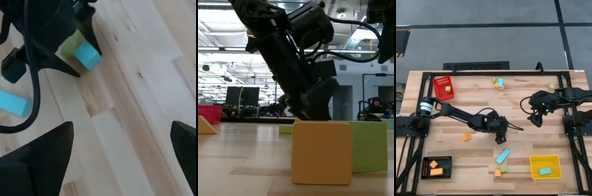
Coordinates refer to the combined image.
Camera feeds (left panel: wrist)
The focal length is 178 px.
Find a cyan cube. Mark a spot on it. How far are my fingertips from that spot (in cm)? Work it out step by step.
Where the fingertips would meet: pixel (123, 129), depth ~ 10.9 cm
Cyan cube: pixel (88, 55), depth ~ 27.6 cm
Ahead = object depth - fingertip depth = 27.6 - 10.9 = 16.7 cm
Right of the fingertips ~ -3.9 cm
Down from the fingertips ~ -8.6 cm
Total distance = sqrt(ahead**2 + right**2 + down**2) = sqrt(16.7**2 + (-3.9)**2 + (-8.6)**2) = 19.2 cm
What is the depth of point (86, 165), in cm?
28.0
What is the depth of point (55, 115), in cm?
30.3
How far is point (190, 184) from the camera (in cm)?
8.7
